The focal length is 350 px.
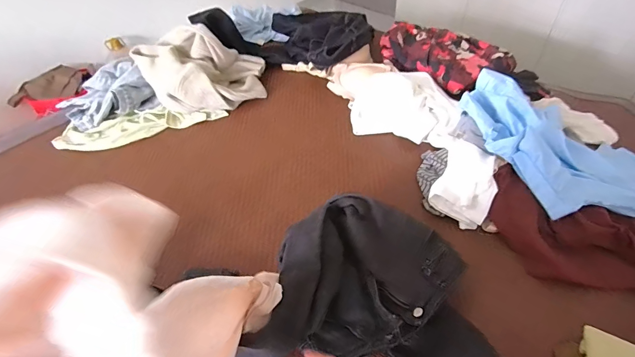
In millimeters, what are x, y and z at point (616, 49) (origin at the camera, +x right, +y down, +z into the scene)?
(1234, -530, 1444)

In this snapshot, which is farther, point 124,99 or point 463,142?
point 124,99

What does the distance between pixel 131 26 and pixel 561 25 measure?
6.841 feet

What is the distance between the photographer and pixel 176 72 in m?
1.045

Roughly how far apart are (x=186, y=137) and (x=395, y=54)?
0.676 meters

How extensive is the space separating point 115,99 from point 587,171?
1164mm

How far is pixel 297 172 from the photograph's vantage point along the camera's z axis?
2.821 ft

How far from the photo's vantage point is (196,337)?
1.299 feet

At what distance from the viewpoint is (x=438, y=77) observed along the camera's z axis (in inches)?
41.13

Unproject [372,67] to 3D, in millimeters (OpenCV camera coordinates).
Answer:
(167, -336, 1083)

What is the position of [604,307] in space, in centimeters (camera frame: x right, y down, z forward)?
(51.7, 23.2, 61.8)

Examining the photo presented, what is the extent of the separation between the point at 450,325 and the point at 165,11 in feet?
7.246

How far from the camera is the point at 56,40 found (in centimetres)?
164.6

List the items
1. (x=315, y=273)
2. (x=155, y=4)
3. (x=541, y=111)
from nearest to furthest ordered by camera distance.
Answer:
(x=315, y=273) → (x=541, y=111) → (x=155, y=4)

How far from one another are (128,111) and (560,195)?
1083mm

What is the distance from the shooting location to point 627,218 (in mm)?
687

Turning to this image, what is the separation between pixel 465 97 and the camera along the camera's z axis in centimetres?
80.1

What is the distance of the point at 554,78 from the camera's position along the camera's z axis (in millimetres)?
1650

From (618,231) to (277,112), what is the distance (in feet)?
2.746

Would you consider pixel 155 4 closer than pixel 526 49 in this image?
No

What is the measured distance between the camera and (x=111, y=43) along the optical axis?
189.4 cm

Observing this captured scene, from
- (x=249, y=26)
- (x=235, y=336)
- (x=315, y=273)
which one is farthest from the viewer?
(x=249, y=26)

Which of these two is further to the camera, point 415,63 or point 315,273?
point 415,63
